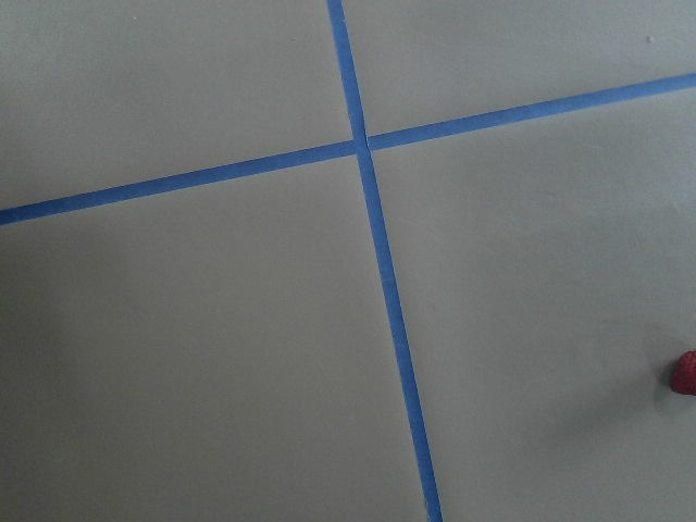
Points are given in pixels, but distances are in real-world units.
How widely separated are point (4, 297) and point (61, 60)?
0.166m

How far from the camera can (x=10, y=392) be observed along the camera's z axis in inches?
13.68

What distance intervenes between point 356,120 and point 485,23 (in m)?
0.109

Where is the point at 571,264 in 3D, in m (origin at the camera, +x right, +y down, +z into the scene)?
(0.153, 0.001, 0.348)

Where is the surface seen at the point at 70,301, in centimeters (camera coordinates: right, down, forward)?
(-19.1, 2.6, 34.6)

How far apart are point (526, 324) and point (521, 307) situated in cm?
1.3

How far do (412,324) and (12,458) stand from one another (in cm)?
29.3

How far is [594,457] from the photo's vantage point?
0.352 metres

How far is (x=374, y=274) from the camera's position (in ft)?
1.137

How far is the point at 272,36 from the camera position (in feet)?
1.118

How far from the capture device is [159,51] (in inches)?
13.41

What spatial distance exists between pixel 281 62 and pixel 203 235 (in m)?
0.128

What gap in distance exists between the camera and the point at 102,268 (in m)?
0.345

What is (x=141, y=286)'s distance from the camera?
346mm

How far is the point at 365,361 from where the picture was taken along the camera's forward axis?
0.349 metres

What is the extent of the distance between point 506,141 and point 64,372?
0.341 m

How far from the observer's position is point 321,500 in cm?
35.2

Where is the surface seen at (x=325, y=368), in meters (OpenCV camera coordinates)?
(-0.016, 0.072, 0.349)
